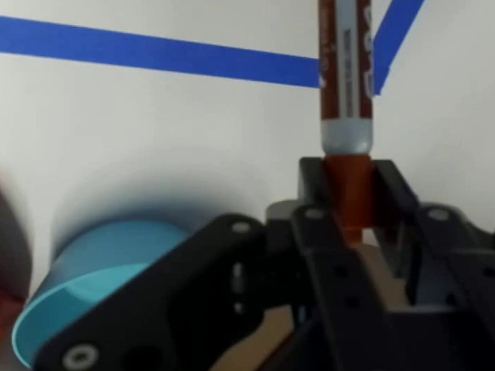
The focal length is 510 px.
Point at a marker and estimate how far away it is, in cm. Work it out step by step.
Pixel: (346, 18)
Opposite edges: (318, 63), (371, 62)
Apparent size = √((371 - 318)² + (63 - 62)²) = 53 px
True size ≈ 1.6 cm
Distance = focal length · true size / apparent size = 510 · 1.6 / 53 = 15.4 cm
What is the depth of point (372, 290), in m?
0.092
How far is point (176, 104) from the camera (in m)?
0.348
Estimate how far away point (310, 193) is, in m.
0.143
